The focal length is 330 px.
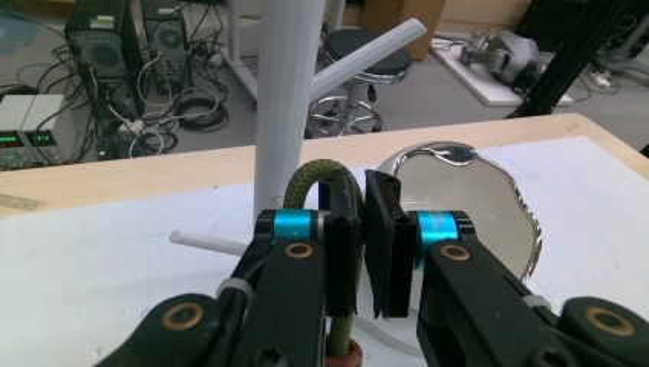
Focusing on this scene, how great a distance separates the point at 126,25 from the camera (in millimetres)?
1247

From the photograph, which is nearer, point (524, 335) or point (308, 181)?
point (524, 335)

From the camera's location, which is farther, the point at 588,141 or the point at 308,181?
the point at 588,141

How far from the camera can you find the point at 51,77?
1.470 metres

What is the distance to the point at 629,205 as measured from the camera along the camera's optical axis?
0.437 meters

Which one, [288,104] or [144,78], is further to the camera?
[144,78]

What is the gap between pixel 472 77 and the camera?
215.9 centimetres

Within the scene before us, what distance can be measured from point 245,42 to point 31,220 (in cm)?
195.4

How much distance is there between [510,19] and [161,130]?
293.9 cm

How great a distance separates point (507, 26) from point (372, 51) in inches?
134.40

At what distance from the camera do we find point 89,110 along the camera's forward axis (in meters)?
1.265

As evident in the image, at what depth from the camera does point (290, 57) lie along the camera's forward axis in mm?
111

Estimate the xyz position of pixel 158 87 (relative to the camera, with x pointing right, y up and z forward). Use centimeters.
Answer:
(-74.5, 42.9, 148.1)

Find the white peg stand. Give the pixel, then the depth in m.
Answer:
(286, 98), 0.120 m

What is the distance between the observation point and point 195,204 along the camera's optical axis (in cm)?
32.0

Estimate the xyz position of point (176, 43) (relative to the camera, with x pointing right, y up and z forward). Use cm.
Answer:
(-61.2, 58.0, 136.7)

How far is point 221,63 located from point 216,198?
63.53 inches

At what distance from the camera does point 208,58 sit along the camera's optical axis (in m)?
1.721
